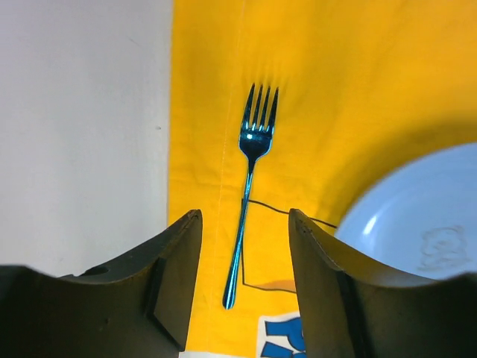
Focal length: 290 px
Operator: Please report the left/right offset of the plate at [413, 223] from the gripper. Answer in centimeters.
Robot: 13.6 right
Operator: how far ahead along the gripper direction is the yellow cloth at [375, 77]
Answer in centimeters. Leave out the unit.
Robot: 9.6
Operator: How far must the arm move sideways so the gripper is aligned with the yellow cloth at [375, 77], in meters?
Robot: 0.087 right
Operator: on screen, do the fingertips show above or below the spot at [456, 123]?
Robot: below
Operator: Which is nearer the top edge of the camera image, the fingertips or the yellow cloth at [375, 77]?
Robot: the yellow cloth at [375, 77]
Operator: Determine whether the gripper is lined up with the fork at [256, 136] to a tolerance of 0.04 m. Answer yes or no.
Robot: yes
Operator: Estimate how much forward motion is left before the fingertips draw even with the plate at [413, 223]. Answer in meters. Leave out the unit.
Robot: 0.043
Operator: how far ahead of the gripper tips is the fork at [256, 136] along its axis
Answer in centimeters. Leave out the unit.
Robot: 8.1
